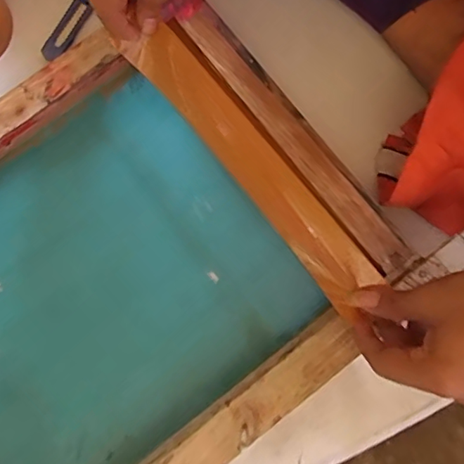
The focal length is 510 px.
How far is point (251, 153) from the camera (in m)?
0.435
